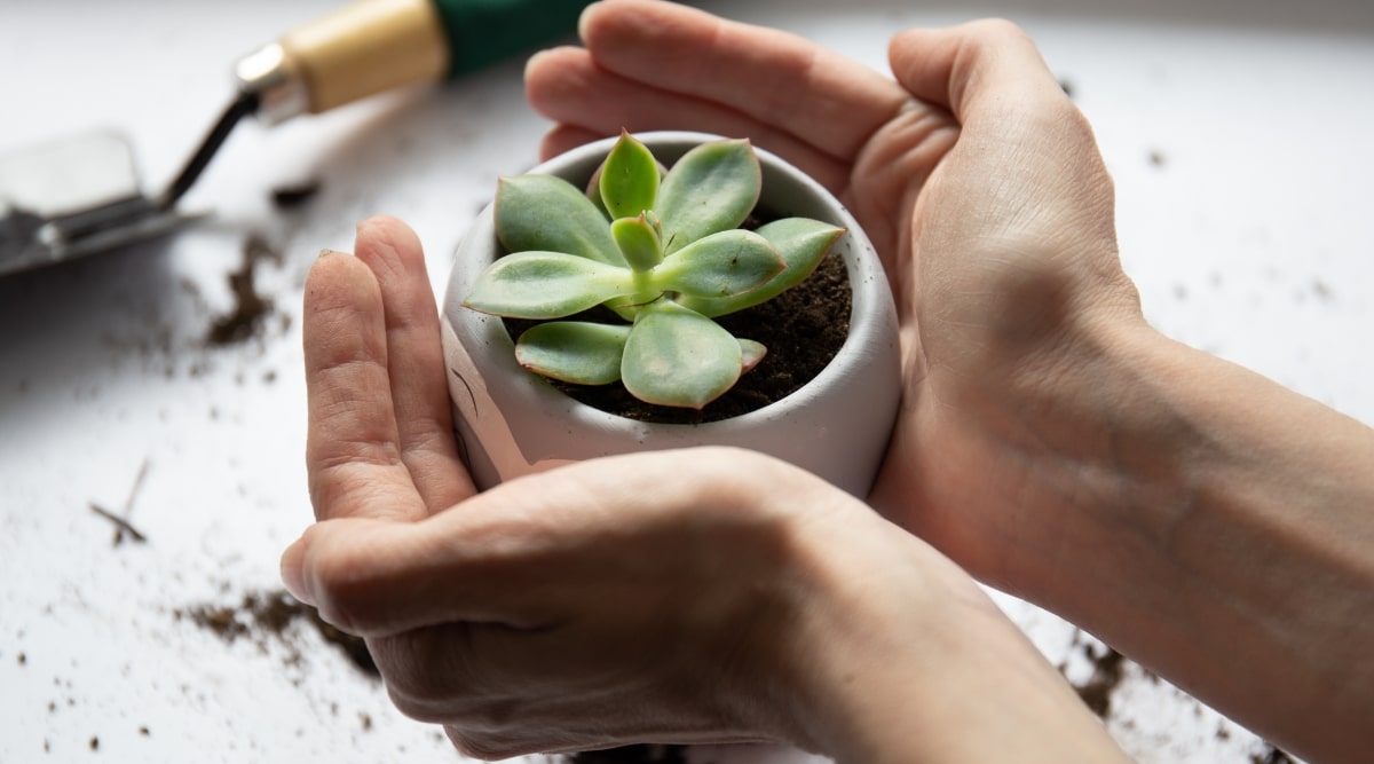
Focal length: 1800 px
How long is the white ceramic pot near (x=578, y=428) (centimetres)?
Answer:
I'd say 9 centimetres.
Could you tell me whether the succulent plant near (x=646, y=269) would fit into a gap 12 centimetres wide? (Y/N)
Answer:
Y
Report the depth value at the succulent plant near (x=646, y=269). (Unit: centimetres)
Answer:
Depth: 37 centimetres.
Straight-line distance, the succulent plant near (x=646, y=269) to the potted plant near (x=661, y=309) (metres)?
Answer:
That's roughly 0.01 metres.
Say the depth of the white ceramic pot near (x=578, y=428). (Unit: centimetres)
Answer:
36 centimetres.
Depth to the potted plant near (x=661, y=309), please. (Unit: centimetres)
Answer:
The potted plant near (x=661, y=309) sits about 37 centimetres away.
